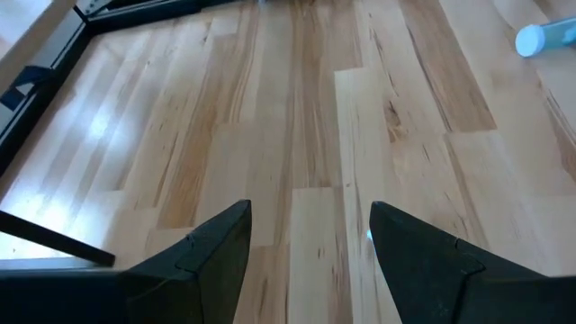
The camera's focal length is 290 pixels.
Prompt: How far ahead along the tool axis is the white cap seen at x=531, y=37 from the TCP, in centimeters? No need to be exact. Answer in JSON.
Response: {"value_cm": 19}

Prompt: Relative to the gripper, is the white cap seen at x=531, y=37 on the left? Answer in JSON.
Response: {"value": false}

